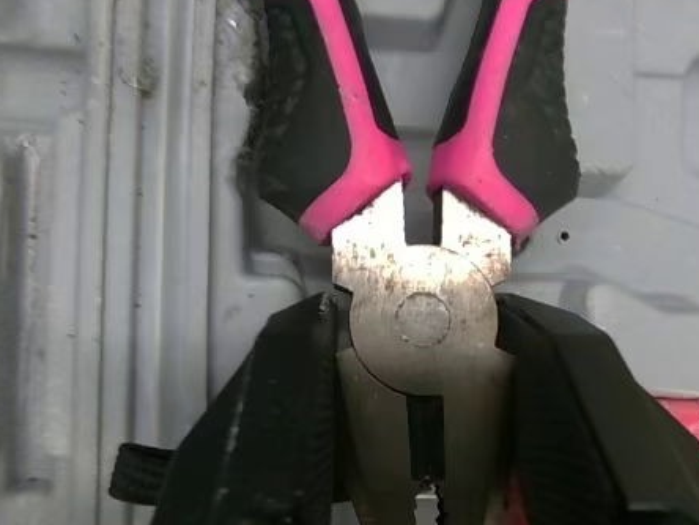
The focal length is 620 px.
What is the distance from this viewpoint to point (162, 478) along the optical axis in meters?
0.083

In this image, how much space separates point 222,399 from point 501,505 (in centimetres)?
4.4

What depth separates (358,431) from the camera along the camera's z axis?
8.7 cm

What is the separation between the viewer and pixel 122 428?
93mm

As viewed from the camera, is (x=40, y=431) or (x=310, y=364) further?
(x=40, y=431)

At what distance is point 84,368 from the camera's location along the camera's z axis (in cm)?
9.4

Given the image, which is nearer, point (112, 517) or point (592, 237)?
point (112, 517)

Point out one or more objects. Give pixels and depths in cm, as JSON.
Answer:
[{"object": "pliers", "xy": [419, 309], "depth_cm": 8.9}]

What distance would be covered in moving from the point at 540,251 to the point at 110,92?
0.253 feet

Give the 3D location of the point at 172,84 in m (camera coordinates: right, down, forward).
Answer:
(-0.027, -0.027, 0.094)

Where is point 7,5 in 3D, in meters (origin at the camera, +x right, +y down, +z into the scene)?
(-0.058, -0.043, 0.105)

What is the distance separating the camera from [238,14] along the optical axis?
0.323 feet

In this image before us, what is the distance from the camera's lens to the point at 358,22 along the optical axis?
3.68 inches

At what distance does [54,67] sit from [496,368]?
9.0 cm

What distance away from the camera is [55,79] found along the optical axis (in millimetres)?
109

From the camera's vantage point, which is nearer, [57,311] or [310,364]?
[310,364]

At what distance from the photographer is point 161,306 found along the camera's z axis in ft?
0.309
